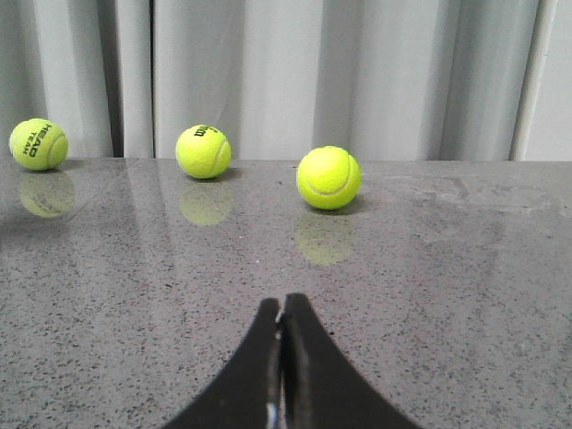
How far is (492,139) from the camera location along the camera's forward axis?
68.3cm

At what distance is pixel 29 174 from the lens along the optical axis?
581 mm

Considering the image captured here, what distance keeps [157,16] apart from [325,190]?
34.9cm

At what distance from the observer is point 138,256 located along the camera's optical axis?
1.230 feet

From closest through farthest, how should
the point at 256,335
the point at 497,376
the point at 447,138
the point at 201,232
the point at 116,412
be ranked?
the point at 256,335 < the point at 116,412 < the point at 497,376 < the point at 201,232 < the point at 447,138

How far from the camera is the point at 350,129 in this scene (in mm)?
686

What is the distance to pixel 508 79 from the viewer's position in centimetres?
64.7

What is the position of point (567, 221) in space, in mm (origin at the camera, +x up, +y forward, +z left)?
(-7, 466, -285)

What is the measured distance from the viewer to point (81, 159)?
658mm

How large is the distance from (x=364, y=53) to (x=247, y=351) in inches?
24.41

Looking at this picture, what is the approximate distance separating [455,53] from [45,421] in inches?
25.82

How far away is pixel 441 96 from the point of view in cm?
66.6

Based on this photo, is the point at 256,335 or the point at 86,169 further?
the point at 86,169

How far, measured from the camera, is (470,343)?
0.278 m

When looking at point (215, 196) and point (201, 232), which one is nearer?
point (201, 232)

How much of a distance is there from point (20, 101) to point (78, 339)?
1.760ft

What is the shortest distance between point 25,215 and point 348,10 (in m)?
0.470

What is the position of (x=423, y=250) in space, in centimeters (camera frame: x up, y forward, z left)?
(-3.1, 39.8, -11.9)

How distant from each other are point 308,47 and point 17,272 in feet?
1.492

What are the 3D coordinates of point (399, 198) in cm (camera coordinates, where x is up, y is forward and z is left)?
(1.8, 52.2, -13.0)

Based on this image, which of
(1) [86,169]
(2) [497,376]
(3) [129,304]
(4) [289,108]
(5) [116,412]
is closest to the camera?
(5) [116,412]

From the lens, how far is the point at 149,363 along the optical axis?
25.7 centimetres
